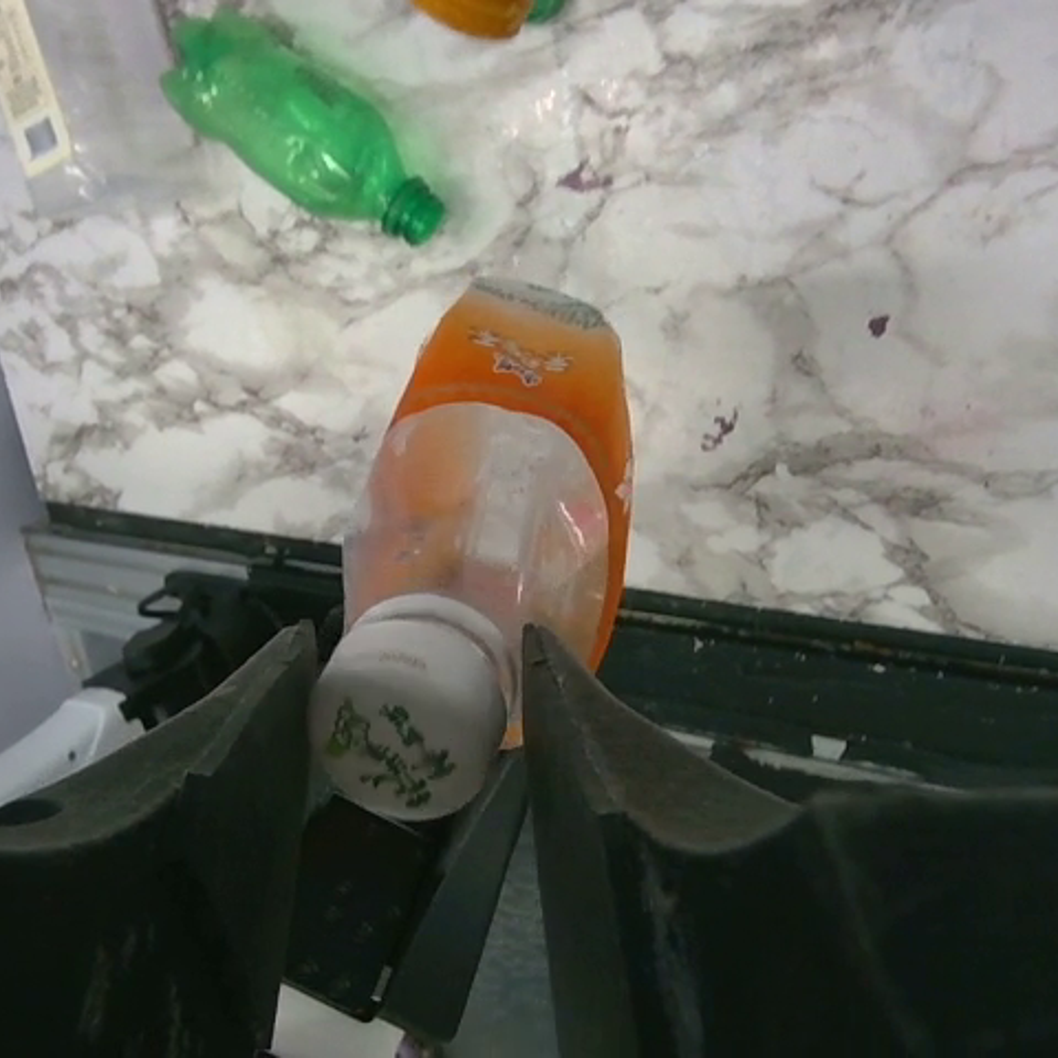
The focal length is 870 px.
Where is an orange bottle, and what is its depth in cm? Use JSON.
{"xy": [490, 523], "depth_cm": 15.5}
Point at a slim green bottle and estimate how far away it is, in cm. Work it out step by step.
Pixel: (241, 87)
Opposite edges: (266, 182), (338, 84)
Size in the image = √((338 − 266)² + (182 − 84)²) = 122 px
Physical size ≈ 5.8 cm
Depth = focal length × physical size ÷ size in the image = 870 × 5.8 ÷ 122 = 41.4 cm
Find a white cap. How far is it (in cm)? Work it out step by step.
Pixel: (408, 717)
Opposite edges: (363, 806), (464, 604)
Size in the image = √((464 − 363)² + (806 − 604)²) = 226 px
Physical size ≈ 3.4 cm
Depth = focal length × physical size ÷ size in the image = 870 × 3.4 ÷ 226 = 13.1 cm
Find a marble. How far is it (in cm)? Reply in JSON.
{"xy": [854, 221], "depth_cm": 35.1}
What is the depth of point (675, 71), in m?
0.365
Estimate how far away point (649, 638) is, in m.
0.478
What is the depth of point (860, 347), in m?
0.368
